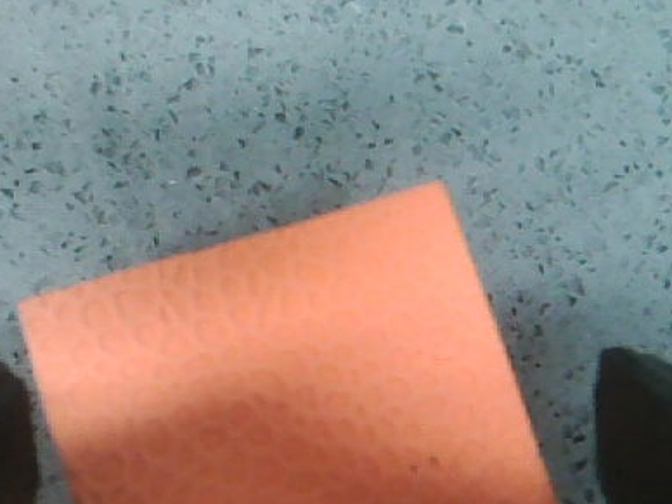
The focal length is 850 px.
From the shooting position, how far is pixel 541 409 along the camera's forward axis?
17.5 cm

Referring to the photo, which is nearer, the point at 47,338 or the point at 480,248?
the point at 47,338

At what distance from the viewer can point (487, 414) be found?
4.36 inches

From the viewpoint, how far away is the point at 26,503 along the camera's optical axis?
0.339 ft

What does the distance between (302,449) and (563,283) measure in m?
0.09

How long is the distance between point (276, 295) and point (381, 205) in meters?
0.02

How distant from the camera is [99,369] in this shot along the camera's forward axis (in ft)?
0.35

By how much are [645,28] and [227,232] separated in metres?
0.11

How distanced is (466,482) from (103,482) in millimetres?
45

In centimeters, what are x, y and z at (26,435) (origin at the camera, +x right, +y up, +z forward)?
(-3.7, -2.2, 10.3)

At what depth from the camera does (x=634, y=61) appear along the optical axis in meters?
0.20

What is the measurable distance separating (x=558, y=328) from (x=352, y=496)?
87 mm

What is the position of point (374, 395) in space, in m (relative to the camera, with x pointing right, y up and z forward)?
(0.005, -0.018, 0.110)

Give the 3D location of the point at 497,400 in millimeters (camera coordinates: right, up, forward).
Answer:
(21, -19, 111)

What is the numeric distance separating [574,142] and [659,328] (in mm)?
44

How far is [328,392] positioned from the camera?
0.11 meters

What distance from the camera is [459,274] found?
11.4 centimetres

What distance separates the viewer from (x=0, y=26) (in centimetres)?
17.8

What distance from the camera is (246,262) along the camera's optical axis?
11.1cm

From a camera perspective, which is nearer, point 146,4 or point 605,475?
point 605,475

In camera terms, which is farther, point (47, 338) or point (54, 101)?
point (54, 101)
